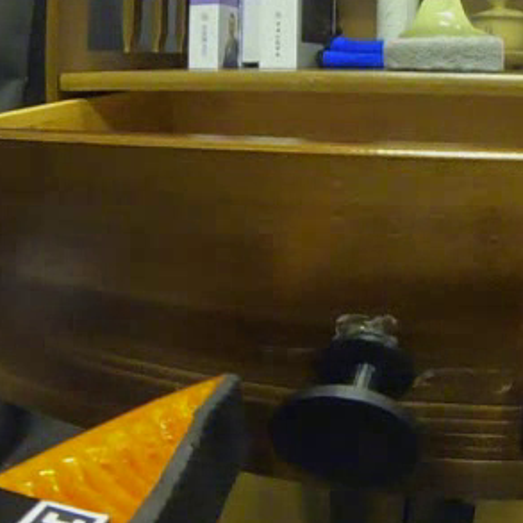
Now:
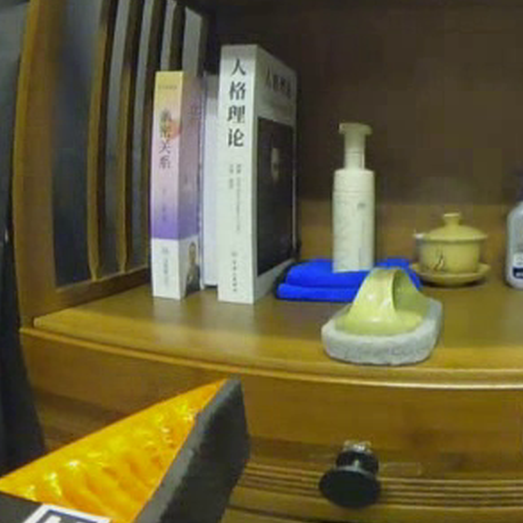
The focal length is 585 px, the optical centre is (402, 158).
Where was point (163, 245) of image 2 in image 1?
[203, 11]
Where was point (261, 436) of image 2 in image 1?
[309, 163]
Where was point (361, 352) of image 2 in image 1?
[424, 57]
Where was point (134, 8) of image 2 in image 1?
out of view
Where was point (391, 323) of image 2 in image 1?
[456, 28]
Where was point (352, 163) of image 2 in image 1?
out of view
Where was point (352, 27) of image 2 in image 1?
out of view
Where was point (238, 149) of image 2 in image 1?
out of view
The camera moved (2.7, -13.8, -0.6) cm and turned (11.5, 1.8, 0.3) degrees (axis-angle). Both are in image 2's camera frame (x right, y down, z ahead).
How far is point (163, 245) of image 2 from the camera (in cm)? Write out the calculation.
Match in image 1: (203, 11)
Lens distortion: too large to triangulate
Depth ≈ 49.7 cm
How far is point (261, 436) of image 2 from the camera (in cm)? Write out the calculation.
Match in image 1: (309, 163)
Lens distortion: too large to triangulate
Depth ≈ 33.7 cm
